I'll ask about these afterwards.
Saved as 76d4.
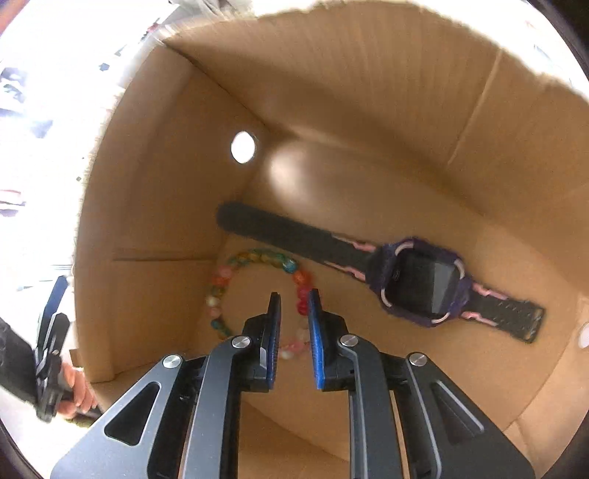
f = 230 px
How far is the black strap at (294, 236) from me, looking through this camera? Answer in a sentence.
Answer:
The photo places the black strap at (294, 236) at a depth of 15.6 cm.
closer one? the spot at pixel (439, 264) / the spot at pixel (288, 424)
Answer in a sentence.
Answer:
Looking at the spot at pixel (439, 264) and the spot at pixel (288, 424), the camera sits closer to the spot at pixel (439, 264).
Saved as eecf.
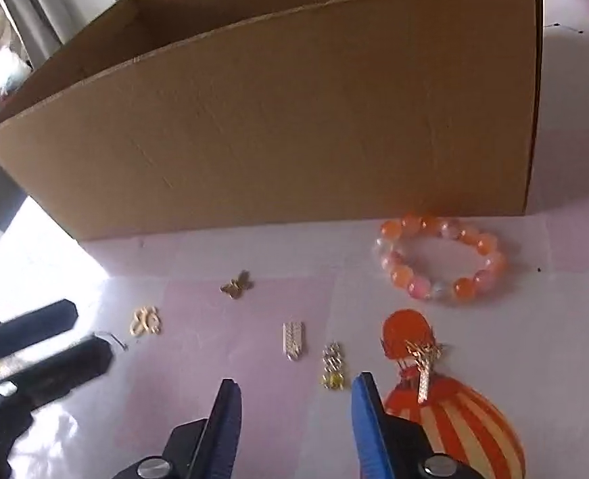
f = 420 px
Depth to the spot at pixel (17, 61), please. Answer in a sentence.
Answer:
The camera's distance to the spot at pixel (17, 61) comes out to 134.1 cm.
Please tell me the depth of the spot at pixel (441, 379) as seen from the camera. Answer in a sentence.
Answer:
The distance from the camera to the spot at pixel (441, 379) is 14.2 cm.
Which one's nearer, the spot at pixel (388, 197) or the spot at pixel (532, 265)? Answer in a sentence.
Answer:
In the depth comparison of the spot at pixel (388, 197) and the spot at pixel (532, 265), the closer one is the spot at pixel (532, 265).
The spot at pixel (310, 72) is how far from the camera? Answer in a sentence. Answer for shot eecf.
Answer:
In camera coordinates, the spot at pixel (310, 72) has a depth of 13.9 cm.
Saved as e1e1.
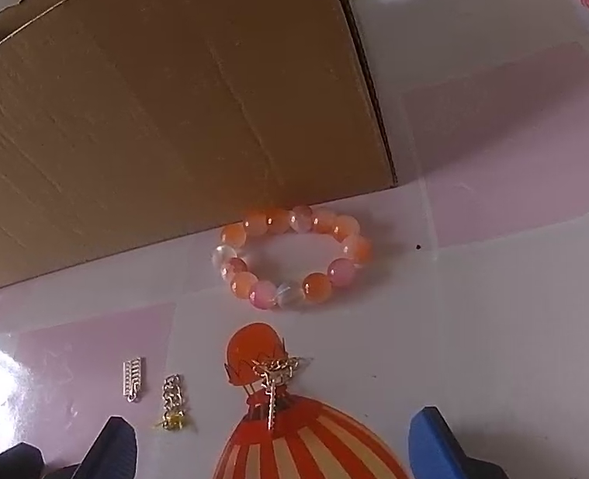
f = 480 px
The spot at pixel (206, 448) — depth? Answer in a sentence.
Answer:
The estimated depth of the spot at pixel (206, 448) from the camera is 13.4 cm.
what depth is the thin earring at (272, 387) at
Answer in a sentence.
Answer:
From the look of it, the thin earring at (272, 387) is 14.0 cm from the camera.
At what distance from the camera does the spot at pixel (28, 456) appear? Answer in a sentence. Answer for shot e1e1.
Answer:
The distance between the lens and the spot at pixel (28, 456) is 14.0 cm.
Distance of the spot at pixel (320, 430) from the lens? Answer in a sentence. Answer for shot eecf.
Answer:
The spot at pixel (320, 430) has a depth from the camera of 14.5 cm.
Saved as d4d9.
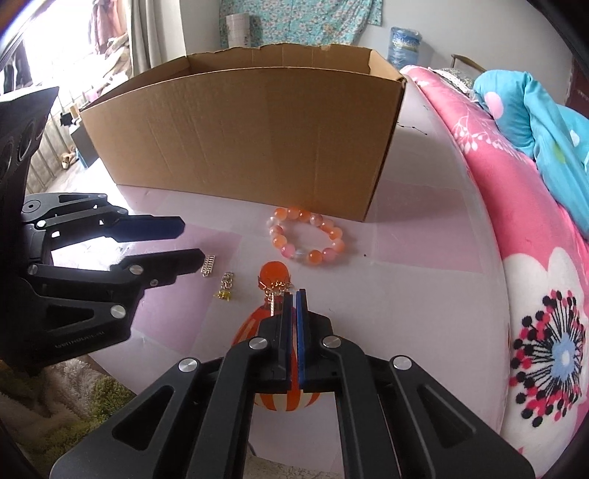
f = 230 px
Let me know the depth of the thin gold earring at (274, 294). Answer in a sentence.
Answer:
The thin gold earring at (274, 294) is at a depth of 14.0 cm.
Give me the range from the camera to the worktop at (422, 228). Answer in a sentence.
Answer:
Along the camera's viewing axis, the worktop at (422, 228) is 16.5 cm out.
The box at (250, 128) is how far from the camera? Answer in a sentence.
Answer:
From where the picture was taken, the box at (250, 128) is about 12.5 cm away.
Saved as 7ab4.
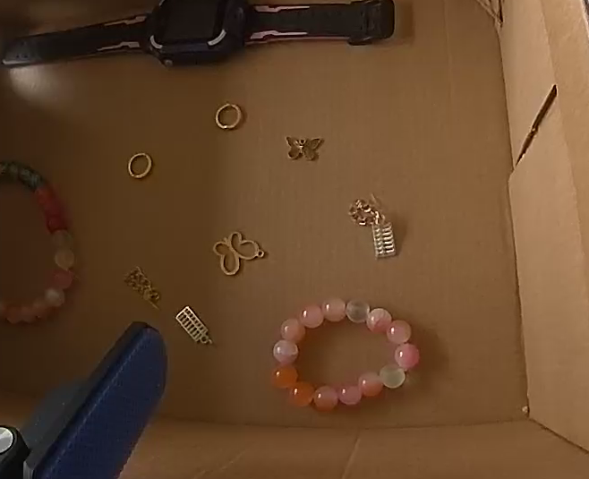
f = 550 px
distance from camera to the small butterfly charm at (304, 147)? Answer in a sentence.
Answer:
Seen from the camera, the small butterfly charm at (304, 147) lies at a depth of 24.2 cm.
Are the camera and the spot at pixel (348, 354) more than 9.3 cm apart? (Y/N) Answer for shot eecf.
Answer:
Y.
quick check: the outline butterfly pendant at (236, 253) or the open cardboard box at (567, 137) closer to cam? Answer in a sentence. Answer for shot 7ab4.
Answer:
Weighing the outline butterfly pendant at (236, 253) against the open cardboard box at (567, 137) for camera distance, the nearer is the open cardboard box.
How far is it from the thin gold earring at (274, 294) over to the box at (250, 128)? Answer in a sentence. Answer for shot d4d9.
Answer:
The 3D distance between the thin gold earring at (274, 294) and the box at (250, 128) comes to 10.4 cm.
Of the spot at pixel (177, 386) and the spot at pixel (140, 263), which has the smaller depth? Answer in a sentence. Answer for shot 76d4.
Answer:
For the spot at pixel (177, 386) versus the spot at pixel (140, 263), closer to the camera is the spot at pixel (177, 386).
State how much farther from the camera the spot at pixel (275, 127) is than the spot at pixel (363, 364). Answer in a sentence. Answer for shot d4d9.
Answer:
Depth-wise, the spot at pixel (275, 127) exceeds the spot at pixel (363, 364) by 5.7 cm.
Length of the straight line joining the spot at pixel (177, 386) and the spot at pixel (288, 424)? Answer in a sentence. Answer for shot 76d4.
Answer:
Going straight from the spot at pixel (177, 386) to the spot at pixel (288, 424) covers 17.1 cm.
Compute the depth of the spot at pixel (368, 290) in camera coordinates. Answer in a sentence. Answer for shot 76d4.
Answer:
Relative to the camera, the spot at pixel (368, 290) sits at a depth of 14.4 cm.
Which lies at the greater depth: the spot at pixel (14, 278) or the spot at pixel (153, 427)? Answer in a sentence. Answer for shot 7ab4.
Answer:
Between the spot at pixel (14, 278) and the spot at pixel (153, 427), the one lying at greater depth is the spot at pixel (14, 278).
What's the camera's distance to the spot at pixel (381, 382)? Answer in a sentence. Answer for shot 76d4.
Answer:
The photo places the spot at pixel (381, 382) at a depth of 5.3 cm.
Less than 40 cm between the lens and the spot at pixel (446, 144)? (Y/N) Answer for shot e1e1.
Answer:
Y.
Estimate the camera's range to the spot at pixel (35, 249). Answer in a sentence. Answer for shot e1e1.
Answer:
Seen from the camera, the spot at pixel (35, 249) lies at a depth of 20.4 cm.
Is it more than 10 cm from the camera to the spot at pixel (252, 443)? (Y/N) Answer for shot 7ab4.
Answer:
Y.
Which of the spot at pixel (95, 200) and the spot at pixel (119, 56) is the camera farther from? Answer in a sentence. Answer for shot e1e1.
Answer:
Of the spot at pixel (95, 200) and the spot at pixel (119, 56), the more distant from the viewpoint is the spot at pixel (95, 200).
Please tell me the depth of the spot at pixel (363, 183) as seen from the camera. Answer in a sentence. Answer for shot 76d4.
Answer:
The z-distance from the camera to the spot at pixel (363, 183) is 14.5 cm.
